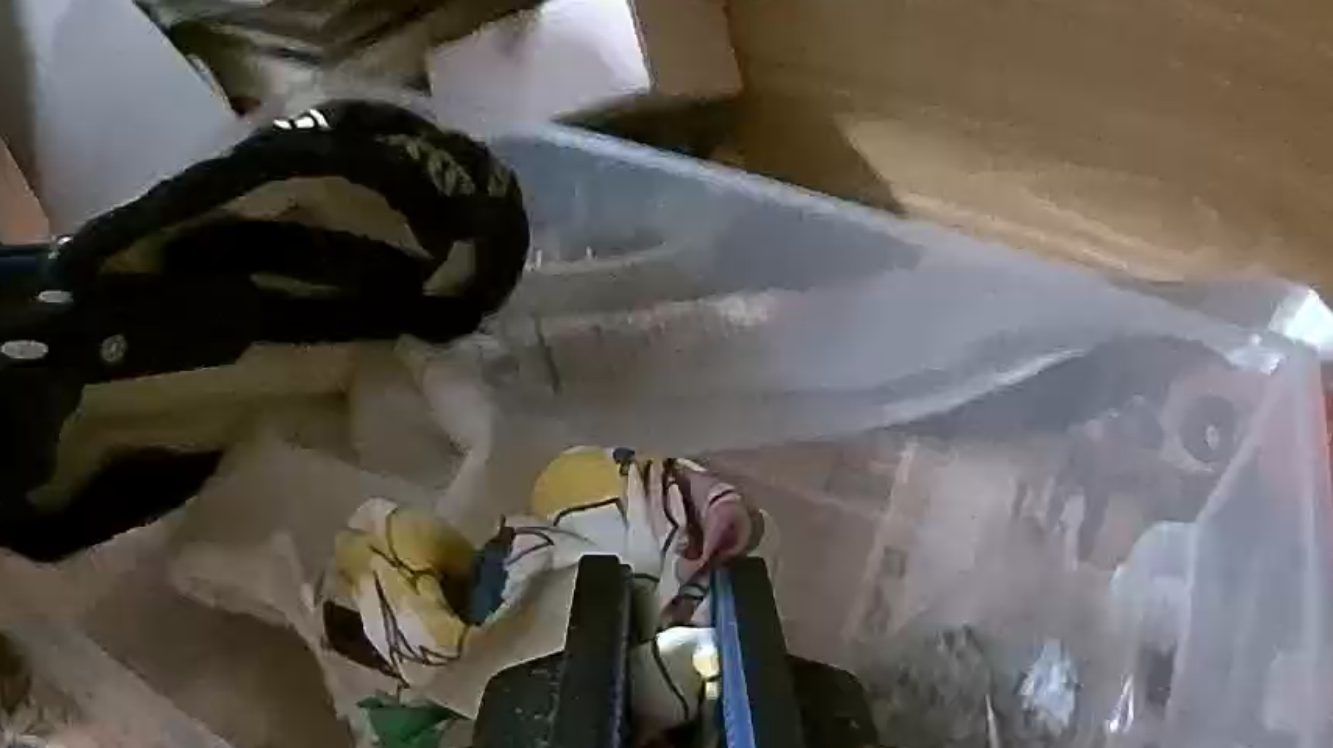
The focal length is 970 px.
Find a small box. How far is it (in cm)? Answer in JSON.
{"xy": [627, 44], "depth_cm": 24.7}
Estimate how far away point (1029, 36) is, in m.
0.263
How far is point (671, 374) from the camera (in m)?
0.258
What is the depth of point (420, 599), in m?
0.136
